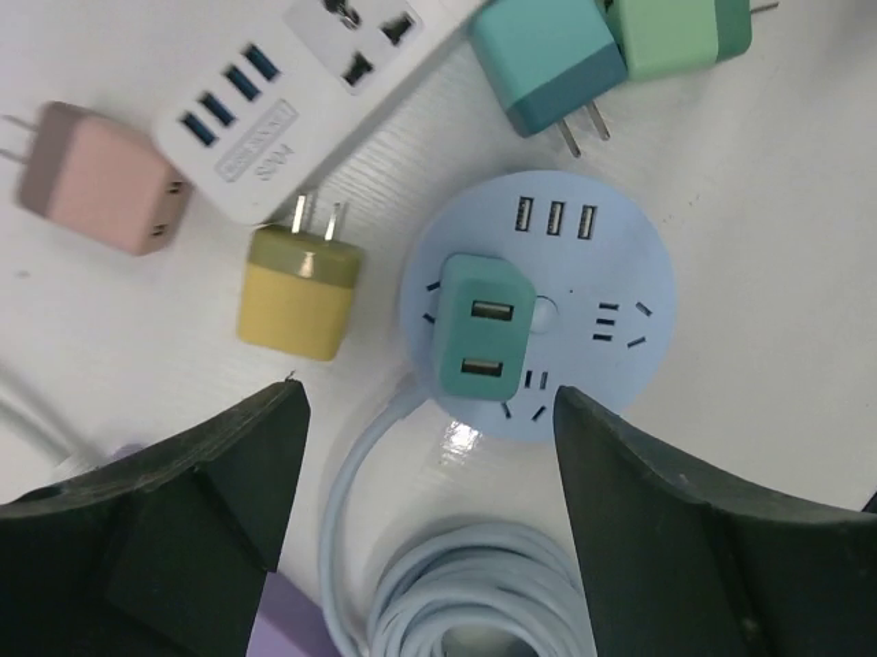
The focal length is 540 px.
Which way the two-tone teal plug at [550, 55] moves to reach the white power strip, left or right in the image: left.
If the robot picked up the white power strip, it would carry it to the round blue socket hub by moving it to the right in the frame.
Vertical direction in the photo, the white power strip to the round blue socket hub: down.
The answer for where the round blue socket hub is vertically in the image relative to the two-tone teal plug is down.
